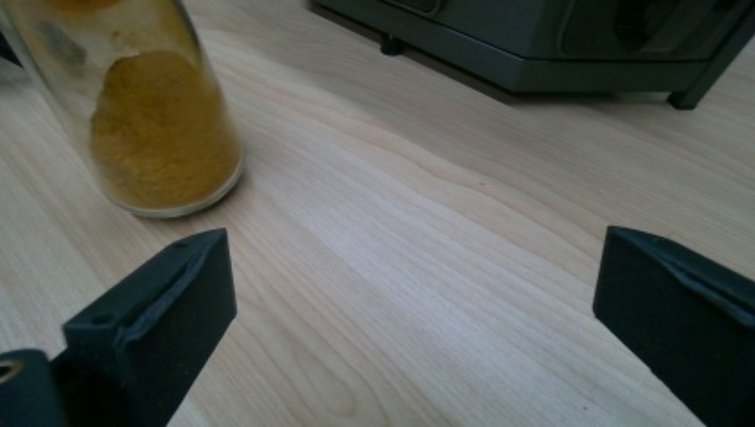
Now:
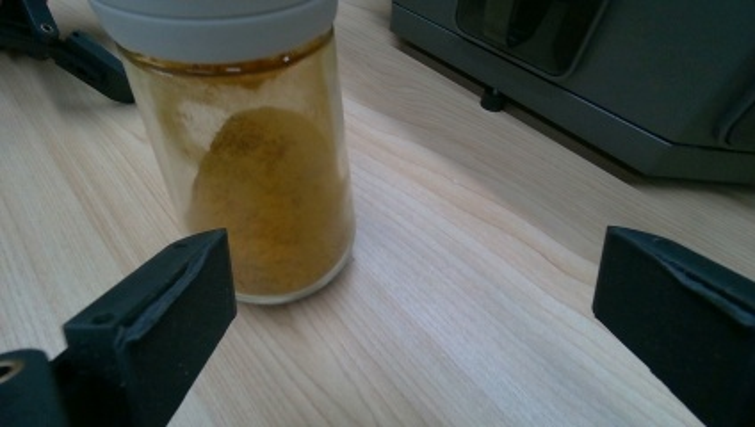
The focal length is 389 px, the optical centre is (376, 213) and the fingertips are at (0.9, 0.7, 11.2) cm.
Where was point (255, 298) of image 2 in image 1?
[154, 211]
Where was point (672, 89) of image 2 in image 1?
[513, 9]
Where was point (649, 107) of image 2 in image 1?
[500, 28]
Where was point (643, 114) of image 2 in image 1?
[498, 35]
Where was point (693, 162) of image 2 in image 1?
[548, 75]
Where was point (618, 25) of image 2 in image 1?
out of view
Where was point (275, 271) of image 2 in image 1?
[167, 185]
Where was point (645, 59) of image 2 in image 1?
out of view
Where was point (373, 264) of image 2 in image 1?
[266, 183]
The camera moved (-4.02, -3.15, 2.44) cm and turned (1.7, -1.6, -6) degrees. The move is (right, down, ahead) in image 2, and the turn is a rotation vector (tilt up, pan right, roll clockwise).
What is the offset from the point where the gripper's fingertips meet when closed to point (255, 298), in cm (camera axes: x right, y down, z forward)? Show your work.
Match in image 1: (154, 211)
Lens distortion: small
With the camera's turn undone = (154, 211) rotated by (-1.7, 1.6, 6) degrees = (169, 200)
Shift in y = 200 - 298 = -98 px
Pixels from centre = 200 - 213 = -13 px
Depth = (focal length · move down - pixels from centre · move ahead) / shift = (389 · (-3.15) - (-13) · 2.44) / (-98) = (-1225.35 - (-31.72)) / (-98) = -1193.63 / (-98) = 12.2 cm
Right of the camera = (x - centre x) · depth / focal length = (255 - 376) · 12.2 / 389 = -3.8 cm
Down from the camera = (y - centre y) · depth / focal length = (298 - 213) · 12.2 / 389 = 2.7 cm
Offset = (right, down, depth) - fingertips = (-3.8, 2.7, 12.2) - (0.9, 0.7, 11.2) = (-4.7, 2.0, 1.0) cm
Would the fingertips close on that exact spot? no
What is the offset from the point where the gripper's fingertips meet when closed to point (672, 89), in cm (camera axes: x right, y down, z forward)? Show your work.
Match in image 1: (513, 9)
Lens distortion: small
With the camera's turn undone = (513, 9) rotated by (-1.7, 1.6, 6) degrees = (543, 37)
Shift in x = 543 - 672 = -129 px
Pixels from centre = 543 - 376 = 167 px
Depth = (focal length · move right - pixels from centre · move ahead) / shift = (389 · (-4.02) - 167 · 2.44) / (-129) = (-1563.78 - 407.48) / (-129) = -1971.26 / (-129) = 15.3 cm
Right of the camera ≈ 11.8 cm
Down from the camera ≈ -4.9 cm
Offset = (right, down, depth) - fingertips = (11.8, -4.9, 15.3) - (0.9, 0.7, 11.2) = (10.9, -5.6, 4.1) cm
Would the fingertips close on that exact spot? no
